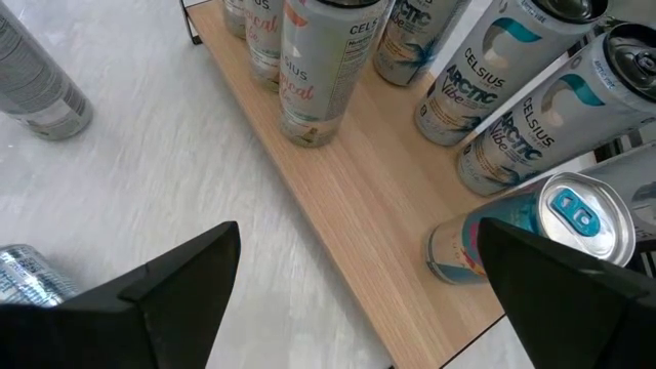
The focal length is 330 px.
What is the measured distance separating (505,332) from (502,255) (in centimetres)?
28.0

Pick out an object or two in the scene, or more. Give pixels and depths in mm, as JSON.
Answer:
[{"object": "silver-topped can", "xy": [574, 221], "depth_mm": 163}]

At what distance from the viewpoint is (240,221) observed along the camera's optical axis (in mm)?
312

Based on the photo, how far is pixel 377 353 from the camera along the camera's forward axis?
0.288 m

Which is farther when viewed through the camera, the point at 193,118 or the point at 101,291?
the point at 193,118

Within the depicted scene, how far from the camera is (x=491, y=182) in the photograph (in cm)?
28.3

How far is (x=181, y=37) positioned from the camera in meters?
0.377

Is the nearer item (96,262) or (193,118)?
(96,262)

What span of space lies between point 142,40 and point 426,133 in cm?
32.4

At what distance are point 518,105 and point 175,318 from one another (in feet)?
0.839

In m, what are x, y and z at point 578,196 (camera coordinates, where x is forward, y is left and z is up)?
(0.168, -0.129, -0.007)

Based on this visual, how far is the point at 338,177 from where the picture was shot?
29.6 cm

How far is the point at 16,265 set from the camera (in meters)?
0.235

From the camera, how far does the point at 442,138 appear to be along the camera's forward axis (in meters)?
0.309

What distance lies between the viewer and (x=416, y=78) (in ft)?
1.078

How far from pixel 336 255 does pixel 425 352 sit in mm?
101

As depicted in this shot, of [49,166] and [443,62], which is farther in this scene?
[443,62]

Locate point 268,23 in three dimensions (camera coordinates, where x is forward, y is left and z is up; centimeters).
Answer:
(23.4, 4.1, 11.3)
